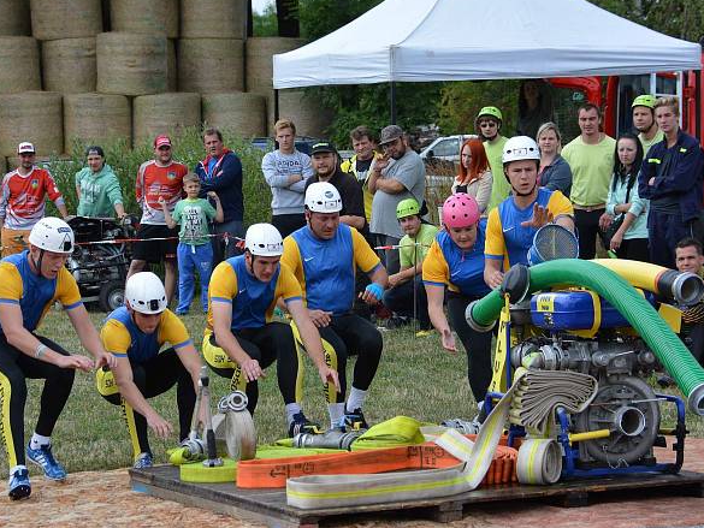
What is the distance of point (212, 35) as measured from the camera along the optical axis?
2404cm

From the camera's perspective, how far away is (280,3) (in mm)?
32808

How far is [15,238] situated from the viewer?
17451mm

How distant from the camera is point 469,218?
963 centimetres

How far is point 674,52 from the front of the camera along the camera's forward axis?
48.4 ft

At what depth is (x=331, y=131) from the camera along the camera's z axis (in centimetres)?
2941

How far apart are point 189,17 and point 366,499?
1769cm

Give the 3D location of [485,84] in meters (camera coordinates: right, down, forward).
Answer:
(2.59, -3.48, 28.93)

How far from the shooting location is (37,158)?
22156mm

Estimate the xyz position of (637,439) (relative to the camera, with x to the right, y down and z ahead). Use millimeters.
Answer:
(1499, 923, 7821)

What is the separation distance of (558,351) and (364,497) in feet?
4.44

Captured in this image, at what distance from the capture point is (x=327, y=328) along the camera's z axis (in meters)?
9.82

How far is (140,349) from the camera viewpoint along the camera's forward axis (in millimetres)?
9055

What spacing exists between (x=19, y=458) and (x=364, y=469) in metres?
1.96

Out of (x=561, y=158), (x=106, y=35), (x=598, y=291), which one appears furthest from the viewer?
(x=106, y=35)

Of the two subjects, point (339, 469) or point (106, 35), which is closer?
point (339, 469)

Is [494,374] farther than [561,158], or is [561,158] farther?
[561,158]

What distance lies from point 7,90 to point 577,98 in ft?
29.0

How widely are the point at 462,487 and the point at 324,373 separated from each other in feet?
5.77

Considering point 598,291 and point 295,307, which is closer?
point 598,291

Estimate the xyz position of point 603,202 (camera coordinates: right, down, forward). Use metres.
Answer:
(2.31, -0.56, 13.66)

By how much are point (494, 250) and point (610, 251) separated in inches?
165

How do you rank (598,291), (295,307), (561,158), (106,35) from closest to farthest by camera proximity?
(598,291) < (295,307) < (561,158) < (106,35)
